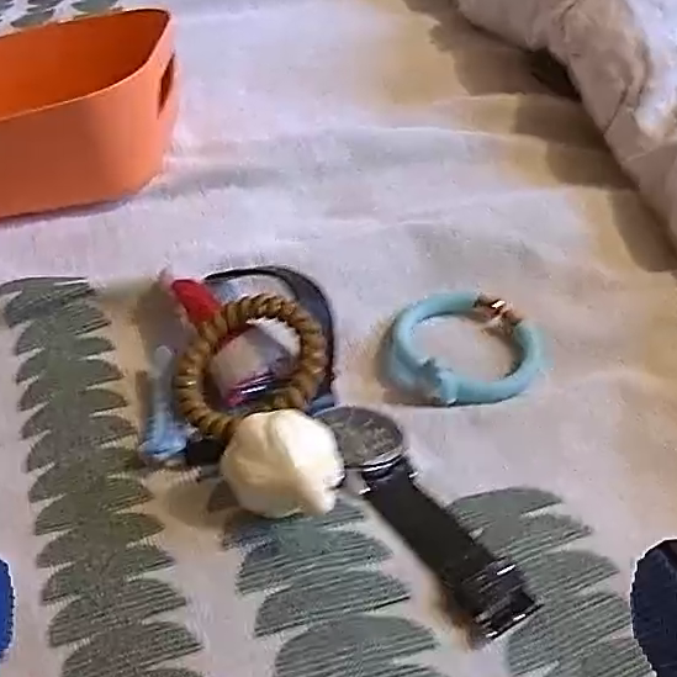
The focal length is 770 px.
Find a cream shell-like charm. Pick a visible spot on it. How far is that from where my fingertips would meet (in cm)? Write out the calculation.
Where the fingertips would meet: pixel (328, 546), depth ≈ 12.9 cm
Cream shell-like charm: pixel (283, 459), depth ≈ 22.1 cm
Ahead = object depth − fingertip depth = 22.1 − 12.9 = 9.2 cm
Right of the fingertips ≈ -1.3 cm
Down from the fingertips ≈ -0.1 cm
Straight-line distance = √(ahead² + right² + down²) = √(9.2² + (-1.3)² + (-0.1)²) = 9.3 cm
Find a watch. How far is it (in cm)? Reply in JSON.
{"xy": [474, 576], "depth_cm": 21.6}
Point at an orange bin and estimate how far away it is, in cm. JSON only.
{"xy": [42, 120], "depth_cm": 35.0}
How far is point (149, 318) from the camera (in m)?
0.323
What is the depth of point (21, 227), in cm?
39.7
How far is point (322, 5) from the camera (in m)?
0.650
